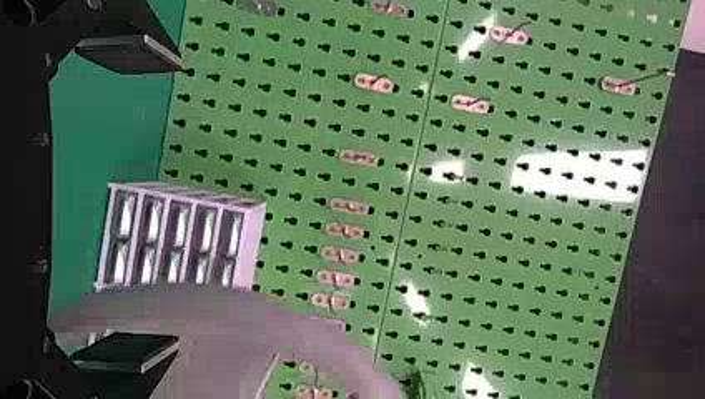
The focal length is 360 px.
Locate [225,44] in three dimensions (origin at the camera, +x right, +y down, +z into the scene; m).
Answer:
(-0.237, -0.297, 0.672)

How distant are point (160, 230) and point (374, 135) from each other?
0.407 meters

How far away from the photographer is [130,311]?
153 millimetres

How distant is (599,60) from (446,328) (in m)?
0.622

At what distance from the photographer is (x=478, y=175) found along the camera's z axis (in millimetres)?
711

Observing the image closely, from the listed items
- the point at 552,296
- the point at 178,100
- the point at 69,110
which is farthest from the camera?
the point at 552,296

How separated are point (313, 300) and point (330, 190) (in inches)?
8.71

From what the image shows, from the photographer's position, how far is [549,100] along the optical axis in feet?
2.322

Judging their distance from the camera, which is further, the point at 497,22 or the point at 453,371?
the point at 453,371

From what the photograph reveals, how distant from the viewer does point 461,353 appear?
74.0cm

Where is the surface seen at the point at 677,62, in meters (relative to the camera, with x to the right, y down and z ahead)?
(0.710, -0.304, 0.776)

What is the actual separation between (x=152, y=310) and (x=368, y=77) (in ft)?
2.018

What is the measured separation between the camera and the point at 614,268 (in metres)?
0.741

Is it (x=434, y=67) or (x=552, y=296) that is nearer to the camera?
(x=434, y=67)

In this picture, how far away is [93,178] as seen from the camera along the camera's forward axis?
0.504 meters

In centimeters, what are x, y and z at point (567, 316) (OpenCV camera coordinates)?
(45.2, 24.1, 74.5)

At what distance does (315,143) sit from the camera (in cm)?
69.2

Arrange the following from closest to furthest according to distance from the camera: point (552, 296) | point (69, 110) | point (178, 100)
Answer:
point (69, 110)
point (178, 100)
point (552, 296)

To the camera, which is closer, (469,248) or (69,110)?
(69,110)

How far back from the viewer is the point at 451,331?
2.410ft

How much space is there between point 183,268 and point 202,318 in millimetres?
435

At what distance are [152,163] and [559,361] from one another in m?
0.905

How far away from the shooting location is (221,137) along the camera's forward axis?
68.3 cm
